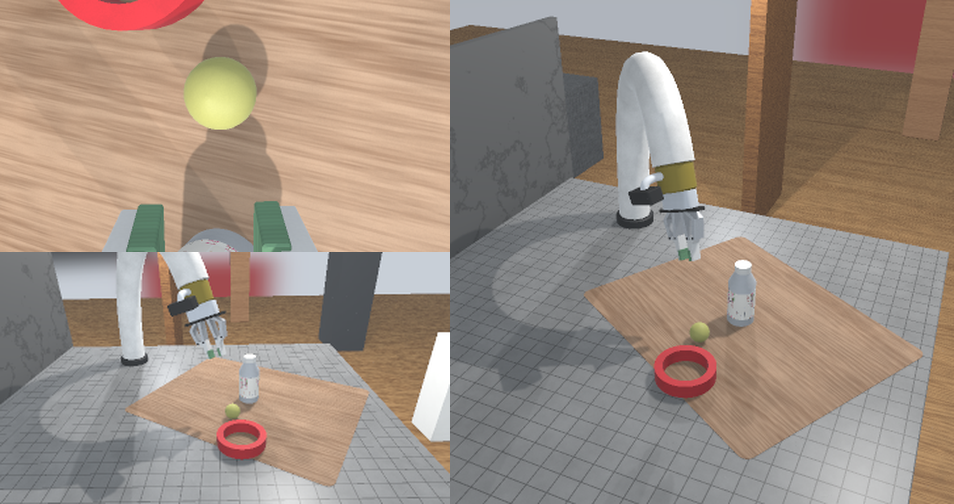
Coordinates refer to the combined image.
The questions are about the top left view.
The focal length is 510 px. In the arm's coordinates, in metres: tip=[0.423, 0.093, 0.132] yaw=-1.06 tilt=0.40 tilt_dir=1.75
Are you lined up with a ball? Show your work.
Ball: at (220, 93)
Spot straight below the gripper: (315, 125)
Offset right in the picture ≈ -0.038 m
Offset up in the picture ≈ 0.019 m
Picture right, in the arm's axes = (cos(yaw), sin(yaw)) = (cos(-1.06), sin(-1.06)) = (0.489, -0.872)
Picture up, in the arm's axes = (-sin(yaw), cos(yaw)) = (0.872, 0.489)
Move = offset right · picture right + offset up · picture up = -0.038 · (0.489, -0.872) + 0.019 · (0.872, 0.489) = (-0.002, 0.042) m
New position = tip + move = (0.423, 0.093) + (-0.002, 0.042) = (0.421, 0.135) m
Distance to move = √((-0.002)² + 0.042²) = 0.042 m
Lined up (within 0.02 m)? 0.042 ≥ 0.02, so no
